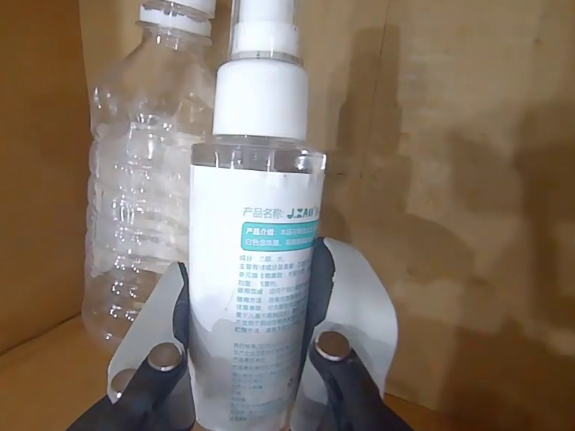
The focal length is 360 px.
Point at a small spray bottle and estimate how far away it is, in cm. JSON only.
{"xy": [256, 183], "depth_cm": 9.2}
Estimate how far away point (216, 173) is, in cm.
9.5
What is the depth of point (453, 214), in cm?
14.2
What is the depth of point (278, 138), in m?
0.094
